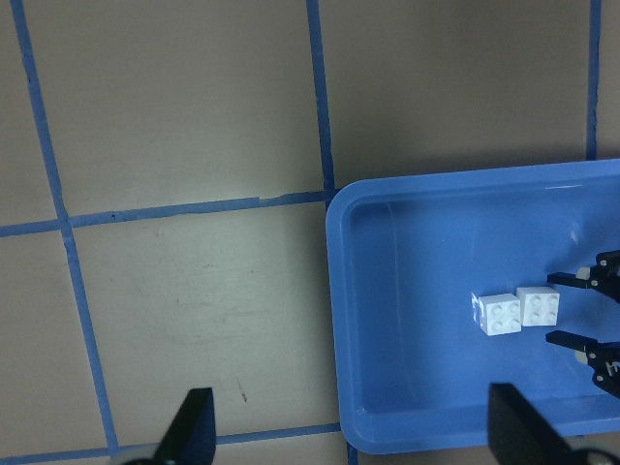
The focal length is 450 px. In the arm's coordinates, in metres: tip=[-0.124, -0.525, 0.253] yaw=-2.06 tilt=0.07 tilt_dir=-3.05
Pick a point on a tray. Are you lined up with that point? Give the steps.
Tray: pixel (418, 242)
Spot straight below the gripper: (316, 247)
Gap right in the picture ≈ 0.096 m
Gap up in the picture ≈ 0.002 m
Picture right, in the arm's axes = (cos(yaw), sin(yaw)) = (cos(-2.06), sin(-2.06)) = (-0.470, -0.883)
Picture up, in the arm's axes = (-sin(yaw), cos(yaw)) = (0.883, -0.470)
Move = gap right × picture right + gap up × picture up = 0.096 × (-0.470, -0.883) + 0.002 × (0.883, -0.470) = (-0.043, -0.086) m
Target = tip + move = (-0.124, -0.525) + (-0.043, -0.086) = (-0.167, -0.611) m
Distance to move = √((-0.043)² + (-0.086)²) = 0.096 m
Lined up (within 0.02 m)? 0.096 ≥ 0.02, so no
